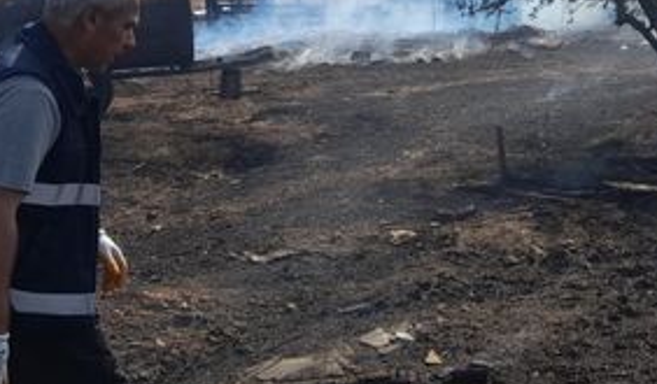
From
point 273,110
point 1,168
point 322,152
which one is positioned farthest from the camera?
point 273,110

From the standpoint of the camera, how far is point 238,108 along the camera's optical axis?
1569 centimetres

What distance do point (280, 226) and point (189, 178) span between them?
284cm

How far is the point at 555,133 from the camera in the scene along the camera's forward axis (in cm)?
1148

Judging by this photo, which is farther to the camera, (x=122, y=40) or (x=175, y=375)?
(x=175, y=375)

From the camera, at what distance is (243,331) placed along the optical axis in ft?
19.0

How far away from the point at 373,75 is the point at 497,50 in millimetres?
5491

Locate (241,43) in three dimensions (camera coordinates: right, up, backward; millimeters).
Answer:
(-2537, 4405, -29210)

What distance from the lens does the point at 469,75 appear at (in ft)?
62.7

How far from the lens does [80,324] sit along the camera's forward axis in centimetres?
295

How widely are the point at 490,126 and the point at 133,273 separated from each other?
6.21 meters

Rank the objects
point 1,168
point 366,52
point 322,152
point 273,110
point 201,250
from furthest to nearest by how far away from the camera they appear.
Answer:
point 366,52
point 273,110
point 322,152
point 201,250
point 1,168

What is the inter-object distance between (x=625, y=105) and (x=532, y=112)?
135 cm

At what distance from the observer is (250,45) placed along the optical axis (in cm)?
2826

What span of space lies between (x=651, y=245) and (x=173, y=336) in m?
3.39

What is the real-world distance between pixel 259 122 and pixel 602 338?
9478 mm

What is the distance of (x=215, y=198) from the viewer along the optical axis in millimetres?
9579

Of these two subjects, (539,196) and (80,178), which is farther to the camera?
(539,196)

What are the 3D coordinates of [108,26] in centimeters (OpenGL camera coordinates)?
(-63, 48, -291)

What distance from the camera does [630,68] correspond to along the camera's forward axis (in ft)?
60.9

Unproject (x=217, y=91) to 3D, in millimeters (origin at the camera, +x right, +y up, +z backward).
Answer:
(-1957, 1814, -17951)

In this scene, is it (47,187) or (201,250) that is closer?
(47,187)

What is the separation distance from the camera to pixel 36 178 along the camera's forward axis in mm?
2777
